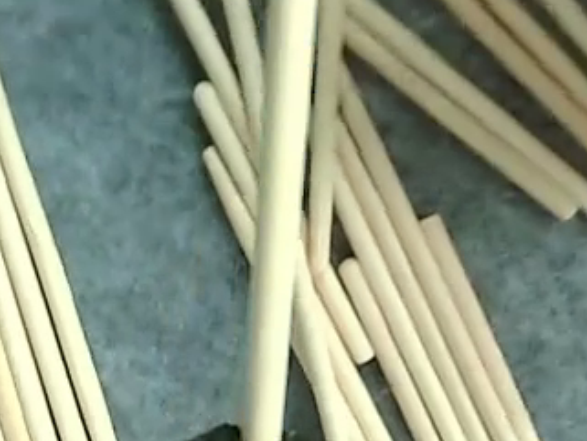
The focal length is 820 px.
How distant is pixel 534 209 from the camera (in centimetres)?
20.7

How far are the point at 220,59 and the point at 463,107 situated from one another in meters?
0.06

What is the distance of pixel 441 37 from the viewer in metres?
0.21

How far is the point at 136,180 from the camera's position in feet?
0.67

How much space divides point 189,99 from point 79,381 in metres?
0.07

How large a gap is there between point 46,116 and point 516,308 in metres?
0.12

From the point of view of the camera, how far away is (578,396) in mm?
202

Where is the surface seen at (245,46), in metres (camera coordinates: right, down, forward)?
(-0.011, -0.041, 0.199)

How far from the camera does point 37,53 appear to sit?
205mm

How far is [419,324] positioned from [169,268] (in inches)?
2.47

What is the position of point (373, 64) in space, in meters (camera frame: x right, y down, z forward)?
(0.020, -0.038, 0.205)

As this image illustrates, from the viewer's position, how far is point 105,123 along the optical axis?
204 mm

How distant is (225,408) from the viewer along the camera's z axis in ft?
0.65

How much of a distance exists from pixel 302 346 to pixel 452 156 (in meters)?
0.06

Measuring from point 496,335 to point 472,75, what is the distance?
6.5cm

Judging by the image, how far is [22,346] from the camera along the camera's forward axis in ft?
0.64

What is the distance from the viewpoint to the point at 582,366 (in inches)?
8.00

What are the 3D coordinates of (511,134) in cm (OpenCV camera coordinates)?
(5.3, -2.1, 20.2)
